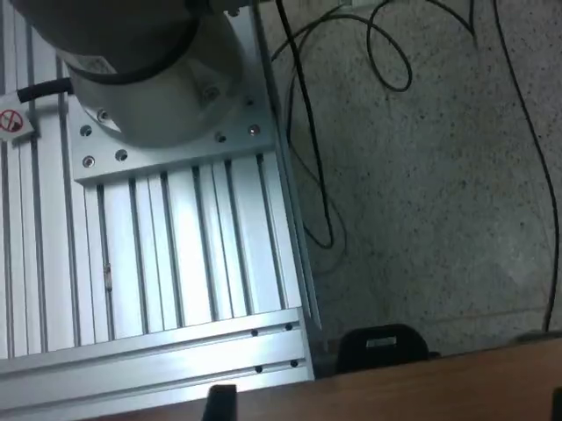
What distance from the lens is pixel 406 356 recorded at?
78.4 cm

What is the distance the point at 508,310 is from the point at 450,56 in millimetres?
629

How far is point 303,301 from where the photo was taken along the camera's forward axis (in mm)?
461

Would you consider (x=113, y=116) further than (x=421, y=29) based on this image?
No

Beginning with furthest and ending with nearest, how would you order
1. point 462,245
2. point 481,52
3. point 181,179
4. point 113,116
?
point 481,52
point 462,245
point 181,179
point 113,116

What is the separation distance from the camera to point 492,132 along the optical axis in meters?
1.288

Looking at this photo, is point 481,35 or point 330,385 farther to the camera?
point 481,35

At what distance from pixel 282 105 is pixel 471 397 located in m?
0.991

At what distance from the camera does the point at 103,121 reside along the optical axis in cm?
45.9

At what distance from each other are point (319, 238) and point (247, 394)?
78.3 centimetres

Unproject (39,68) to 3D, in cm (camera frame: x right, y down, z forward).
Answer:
(-24.3, -14.5, 54.8)

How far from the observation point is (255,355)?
440mm

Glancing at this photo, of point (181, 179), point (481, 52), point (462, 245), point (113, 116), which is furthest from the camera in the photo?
point (481, 52)

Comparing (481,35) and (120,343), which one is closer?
(120,343)

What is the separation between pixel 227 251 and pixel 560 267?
39.10 inches

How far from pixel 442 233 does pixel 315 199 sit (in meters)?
0.301

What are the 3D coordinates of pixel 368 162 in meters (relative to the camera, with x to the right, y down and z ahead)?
(0.213, -0.120, 1.296)

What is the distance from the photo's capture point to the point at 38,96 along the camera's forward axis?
510 mm

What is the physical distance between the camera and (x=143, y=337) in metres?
0.450

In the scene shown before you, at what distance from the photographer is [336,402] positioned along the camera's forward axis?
19.16 inches

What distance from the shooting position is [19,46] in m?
0.555

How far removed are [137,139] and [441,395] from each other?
1.142 feet

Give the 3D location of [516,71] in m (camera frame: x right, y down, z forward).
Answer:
(0.576, -0.343, 1.320)
